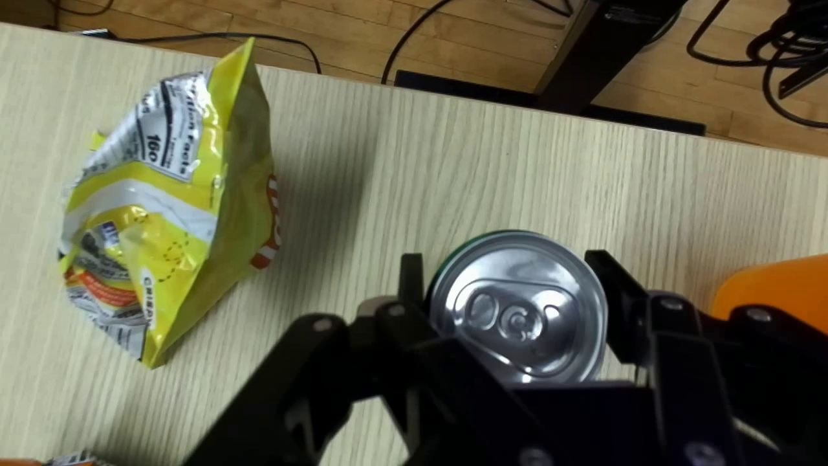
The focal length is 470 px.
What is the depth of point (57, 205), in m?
0.26
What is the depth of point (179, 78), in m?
0.18
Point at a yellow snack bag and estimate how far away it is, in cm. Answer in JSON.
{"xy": [172, 213], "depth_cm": 18.6}
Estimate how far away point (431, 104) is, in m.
0.27
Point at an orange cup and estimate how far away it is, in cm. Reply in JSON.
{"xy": [783, 290], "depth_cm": 19.5}
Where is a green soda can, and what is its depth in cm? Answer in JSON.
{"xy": [517, 307], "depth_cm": 13.9}
